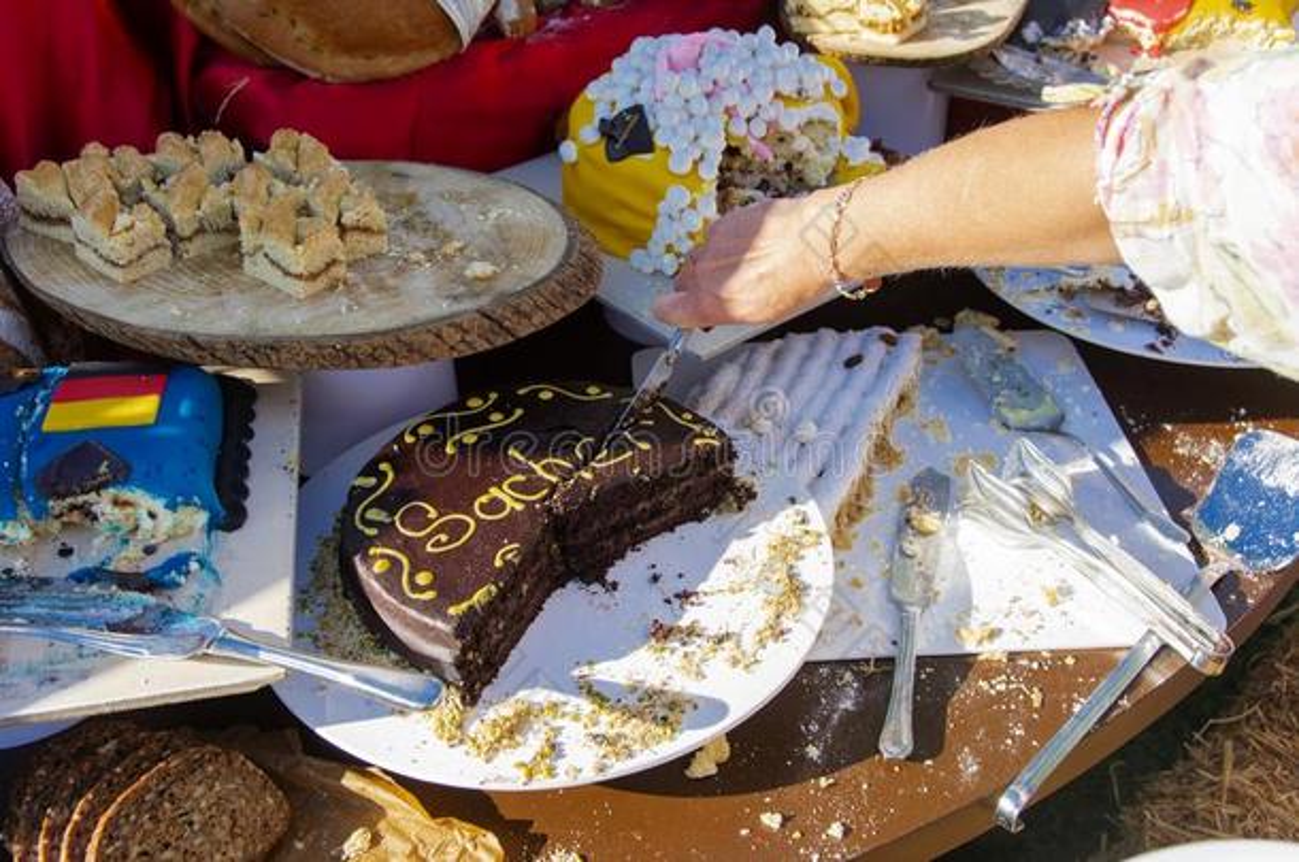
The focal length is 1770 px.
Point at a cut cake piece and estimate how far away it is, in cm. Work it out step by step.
Location: (816, 411)
Opposite edges: (688, 405), (906, 405)
Apparent size = 906 − 688 = 218 px
True size ≈ 15.8 cm
Depth = focal length × true size ÷ apparent size = 1770 × 15.8 ÷ 218 = 128.3 cm
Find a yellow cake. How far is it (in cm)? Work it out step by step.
Location: (705, 139)
Opposite edges: (565, 186), (854, 92)
Apparent size = √((854 − 565)² + (186 − 92)²) = 304 px
True size ≈ 23.7 cm
Depth = focal length × true size ÷ apparent size = 1770 × 23.7 ÷ 304 = 138.0 cm
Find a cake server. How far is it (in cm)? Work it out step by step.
Location: (914, 594)
Opposite edges: (891, 758), (931, 469)
Apparent size = √((931 − 891)² + (758 − 469)²) = 292 px
True size ≈ 19.6 cm
Depth = focal length × true size ÷ apparent size = 1770 × 19.6 ÷ 292 = 118.8 cm
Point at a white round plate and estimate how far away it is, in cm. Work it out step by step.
Location: (603, 648)
Opposite edges: (292, 711), (829, 601)
Apparent size = √((829 − 292)² + (711 − 601)²) = 548 px
True size ≈ 33.8 cm
Depth = focal length × true size ÷ apparent size = 1770 × 33.8 ÷ 548 = 109.2 cm
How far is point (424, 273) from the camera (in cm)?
117.7
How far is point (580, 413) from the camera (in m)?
1.202
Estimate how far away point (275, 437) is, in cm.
114.7
